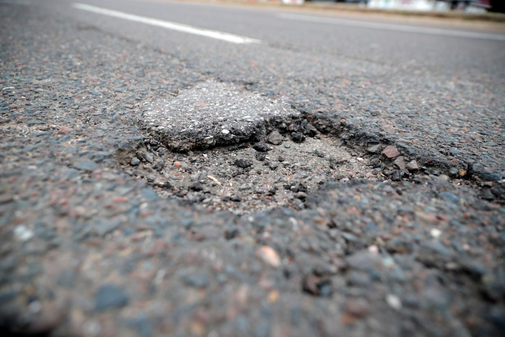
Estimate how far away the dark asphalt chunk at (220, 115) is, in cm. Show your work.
Edges: (140, 127), (290, 105)
True size ~ 24.6 cm
Size in the image = sqrt((290 - 140)**2 + (127 - 105)**2) = 152 px
Focal length ~ 310 px
Depth = focal length * true size / size in the image = 310 * 24.6 / 152 = 50.2 cm
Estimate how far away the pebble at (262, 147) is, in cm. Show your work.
Edges: (253, 145), (270, 149)
True size ~ 2.8 cm
Size in the image = sqrt((270 - 253)**2 + (149 - 145)**2) = 17 px
Depth = focal length * true size / size in the image = 310 * 2.8 / 17 = 51.1 cm
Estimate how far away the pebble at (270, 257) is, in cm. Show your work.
Edges: (260, 247), (280, 265)
True size ~ 2.4 cm
Size in the image = sqrt((280 - 260)**2 + (265 - 247)**2) = 27 px
Depth = focal length * true size / size in the image = 310 * 2.4 / 27 = 27.6 cm
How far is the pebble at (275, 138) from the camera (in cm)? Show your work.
Edges: (266, 138), (282, 138)
True size ~ 2.6 cm
Size in the image = 282 - 266 = 16 px
Depth = focal length * true size / size in the image = 310 * 2.6 / 16 = 50.4 cm
